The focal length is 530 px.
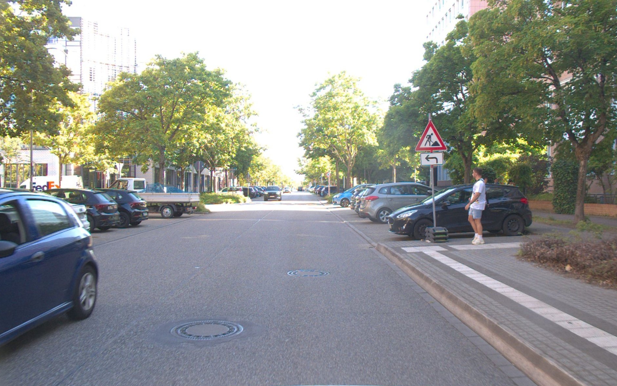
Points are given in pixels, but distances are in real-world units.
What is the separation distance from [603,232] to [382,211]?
1180 centimetres

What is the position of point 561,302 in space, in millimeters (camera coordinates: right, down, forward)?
(2920, 1200, 6057)

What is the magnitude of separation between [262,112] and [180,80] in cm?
2567

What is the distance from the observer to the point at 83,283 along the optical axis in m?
5.99

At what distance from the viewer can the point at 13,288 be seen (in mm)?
4664

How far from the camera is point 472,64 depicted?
1703 centimetres

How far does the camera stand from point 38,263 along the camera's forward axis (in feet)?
16.4

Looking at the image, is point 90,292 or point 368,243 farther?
point 368,243

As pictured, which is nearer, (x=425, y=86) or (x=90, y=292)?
(x=90, y=292)

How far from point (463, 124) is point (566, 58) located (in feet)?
25.6

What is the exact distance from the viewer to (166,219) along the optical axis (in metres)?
25.6

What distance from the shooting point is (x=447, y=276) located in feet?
26.5

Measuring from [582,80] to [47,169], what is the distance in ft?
175

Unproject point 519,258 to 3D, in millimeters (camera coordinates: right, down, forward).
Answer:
(3862, 1135, 9589)

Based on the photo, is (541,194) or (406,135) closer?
(406,135)

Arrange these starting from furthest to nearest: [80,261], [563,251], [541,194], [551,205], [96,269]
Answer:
[541,194], [551,205], [563,251], [96,269], [80,261]

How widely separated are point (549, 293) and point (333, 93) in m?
44.6

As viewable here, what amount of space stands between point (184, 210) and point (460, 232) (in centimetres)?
1560

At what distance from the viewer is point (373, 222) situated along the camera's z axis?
2175 cm

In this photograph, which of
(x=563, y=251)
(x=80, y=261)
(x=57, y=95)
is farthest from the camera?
(x=57, y=95)

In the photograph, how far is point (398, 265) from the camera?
10.5 m

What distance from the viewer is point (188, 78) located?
106 feet

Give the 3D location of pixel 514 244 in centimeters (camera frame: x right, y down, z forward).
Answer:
(451, 109, 1152)
